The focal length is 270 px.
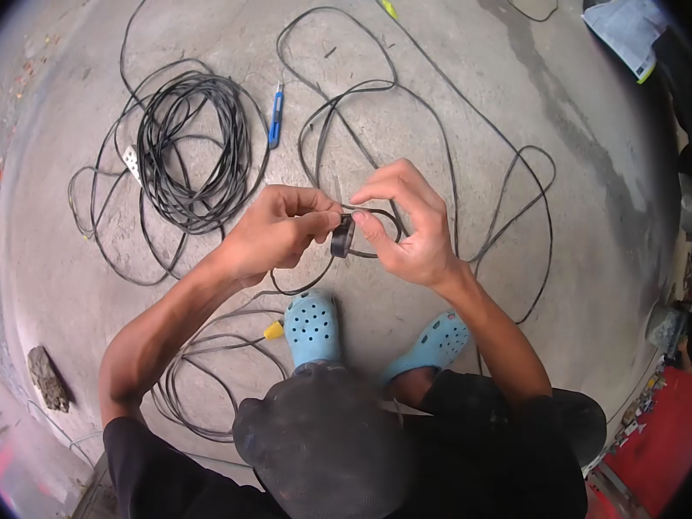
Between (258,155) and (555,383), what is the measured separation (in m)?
1.20

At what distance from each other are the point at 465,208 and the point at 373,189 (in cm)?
41.7

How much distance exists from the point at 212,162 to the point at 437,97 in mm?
512

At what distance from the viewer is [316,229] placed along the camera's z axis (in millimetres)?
245

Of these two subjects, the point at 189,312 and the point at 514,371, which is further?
the point at 514,371

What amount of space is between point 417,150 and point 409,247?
36.0 cm

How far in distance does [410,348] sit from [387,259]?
417 mm

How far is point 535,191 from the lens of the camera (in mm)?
554

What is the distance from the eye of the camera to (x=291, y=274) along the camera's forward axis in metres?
0.55

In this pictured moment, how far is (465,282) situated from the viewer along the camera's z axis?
0.27 m

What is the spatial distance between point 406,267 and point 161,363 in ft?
0.94

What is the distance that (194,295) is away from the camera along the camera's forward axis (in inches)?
8.36

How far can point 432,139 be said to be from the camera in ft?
1.69

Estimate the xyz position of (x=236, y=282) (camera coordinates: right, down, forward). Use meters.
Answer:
(-0.101, 0.021, 0.232)

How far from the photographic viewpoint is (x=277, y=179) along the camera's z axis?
503 millimetres

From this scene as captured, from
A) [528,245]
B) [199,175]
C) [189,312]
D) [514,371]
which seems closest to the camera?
[189,312]

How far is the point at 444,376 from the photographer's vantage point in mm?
483

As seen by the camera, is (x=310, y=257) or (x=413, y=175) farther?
(x=310, y=257)

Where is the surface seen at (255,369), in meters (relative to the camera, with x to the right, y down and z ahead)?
(-0.216, 0.263, 0.575)

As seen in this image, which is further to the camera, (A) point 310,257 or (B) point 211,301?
(A) point 310,257

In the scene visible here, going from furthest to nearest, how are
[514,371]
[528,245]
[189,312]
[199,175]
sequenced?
1. [528,245]
2. [199,175]
3. [514,371]
4. [189,312]

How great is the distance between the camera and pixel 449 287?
0.880ft

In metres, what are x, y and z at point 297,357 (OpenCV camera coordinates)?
(-0.101, 0.207, 0.530)
